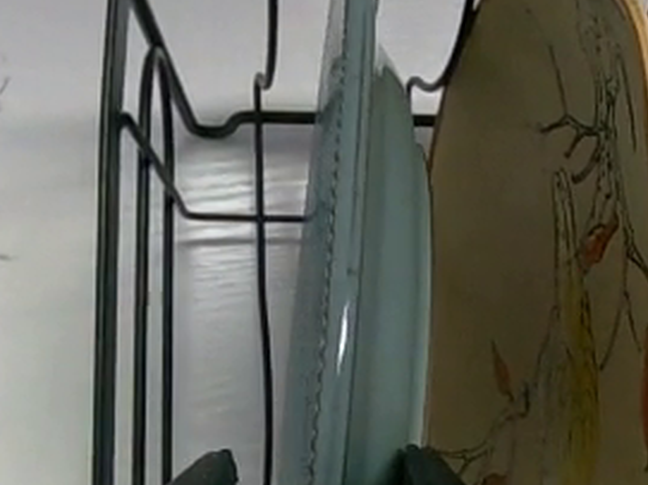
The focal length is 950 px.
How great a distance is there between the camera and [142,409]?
0.327 m

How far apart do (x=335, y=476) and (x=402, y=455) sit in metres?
0.016

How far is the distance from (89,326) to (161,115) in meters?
0.079

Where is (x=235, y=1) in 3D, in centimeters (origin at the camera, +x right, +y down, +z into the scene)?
(-3.2, -8.7, 35.8)

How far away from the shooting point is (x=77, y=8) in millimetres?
351

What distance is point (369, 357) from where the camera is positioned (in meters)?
0.140

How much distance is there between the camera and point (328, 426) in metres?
0.128

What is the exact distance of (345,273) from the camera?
134mm

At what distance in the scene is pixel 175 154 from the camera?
1.133 ft

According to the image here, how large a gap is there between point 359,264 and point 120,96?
0.086 m

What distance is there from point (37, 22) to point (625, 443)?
26.7cm

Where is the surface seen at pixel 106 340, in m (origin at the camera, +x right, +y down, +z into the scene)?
(-0.043, 0.020, 0.188)

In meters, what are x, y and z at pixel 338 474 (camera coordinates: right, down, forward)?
(0.002, 0.032, 0.126)

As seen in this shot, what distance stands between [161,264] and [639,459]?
0.215 m

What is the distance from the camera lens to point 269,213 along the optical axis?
34.5 centimetres

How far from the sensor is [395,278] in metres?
0.149

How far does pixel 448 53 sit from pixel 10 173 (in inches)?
6.46

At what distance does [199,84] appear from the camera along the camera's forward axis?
35.1 cm
